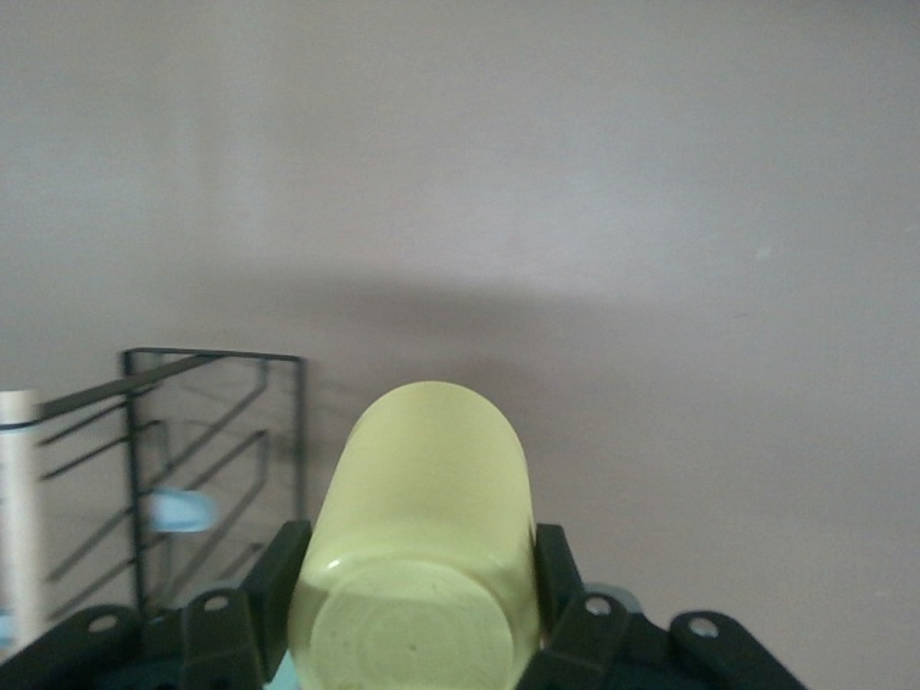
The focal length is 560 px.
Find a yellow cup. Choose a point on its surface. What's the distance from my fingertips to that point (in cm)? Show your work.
Where the fingertips would meet: at (426, 549), depth: about 16.4 cm
Yellow cup: at (417, 588), depth: about 12.1 cm
Forward = object depth - fingertip depth = 12.1 - 16.4 = -4.3 cm
Right of the fingertips: about 0.1 cm
Down from the fingertips: about -0.7 cm
Distance = sqrt(forward^2 + right^2 + down^2) = sqrt((-4.3)^2 + 0.1^2 + (-0.7)^2) = 4.4 cm
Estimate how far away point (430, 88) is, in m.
0.36
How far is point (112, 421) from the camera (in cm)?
40.9
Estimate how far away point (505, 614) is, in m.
0.12
